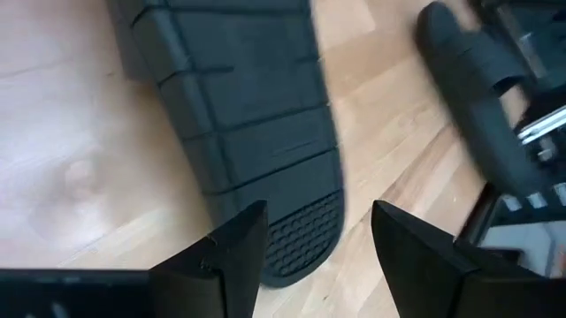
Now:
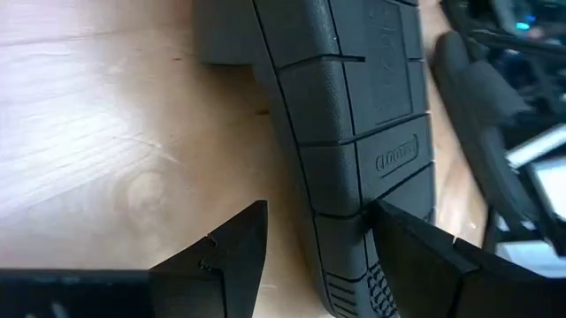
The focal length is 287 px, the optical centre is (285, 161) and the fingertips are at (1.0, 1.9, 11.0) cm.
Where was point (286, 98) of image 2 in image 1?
[167, 106]
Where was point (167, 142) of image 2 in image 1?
[99, 137]
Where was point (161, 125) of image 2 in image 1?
[93, 125]
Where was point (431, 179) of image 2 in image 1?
[334, 161]
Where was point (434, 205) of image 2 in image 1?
[345, 184]
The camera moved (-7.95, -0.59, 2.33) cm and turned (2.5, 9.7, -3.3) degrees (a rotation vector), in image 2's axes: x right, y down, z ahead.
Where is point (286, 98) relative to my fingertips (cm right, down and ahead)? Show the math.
In image 1: (167, 106)
Lens distortion: small
With the camera's turn undone = (167, 106) rotated by (-2.5, -9.7, 3.3) degrees = (110, 106)
Parallax in x = 110 - 286 = -176 px
Pixels from centre = 110 - 285 = -175 px
Depth = (focal length * move right - pixels from centre * move ahead) / parallax = (287 * (-7.95) - (-175) * 2.33) / (-176) = (-2281.65 - (-407.75)) / (-176) = -1873.9 / (-176) = 10.6 cm
Right of the camera = (x - centre x) * depth / focal length = (286 - 285) * 10.6 / 287 = 0.0 cm
Down from the camera = (y - centre y) * depth / focal length = (98 - 161) * 10.6 / 287 = -2.3 cm
From the fingertips = (right, down, depth) - fingertips = (0.0, -2.3, 10.6) - (1.0, 1.9, 11.0) = (-1.0, -4.2, -0.4) cm
Between the fingers? no
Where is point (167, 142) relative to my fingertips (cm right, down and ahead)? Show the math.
In image 1: (99, 137)
Lens distortion: small
With the camera's turn undone = (99, 137) rotated by (-2.5, -9.7, 3.3) degrees = (23, 133)
Parallax in x = 23 - 167 = -144 px
Pixels from centre = 23 - 285 = -262 px
Depth = (focal length * move right - pixels from centre * move ahead) / parallax = (287 * (-7.95) - (-262) * 2.33) / (-144) = (-2281.65 - (-610.46)) / (-144) = -1671.19 / (-144) = 11.6 cm
Right of the camera = (x - centre x) * depth / focal length = (167 - 285) * 11.6 / 287 = -4.8 cm
Down from the camera = (y - centre y) * depth / focal length = (142 - 161) * 11.6 / 287 = -0.8 cm
From the fingertips = (right, down, depth) - fingertips = (-4.8, -0.8, 11.6) - (1.0, 1.9, 11.0) = (-5.8, -2.7, 0.6) cm
Between the fingers? no
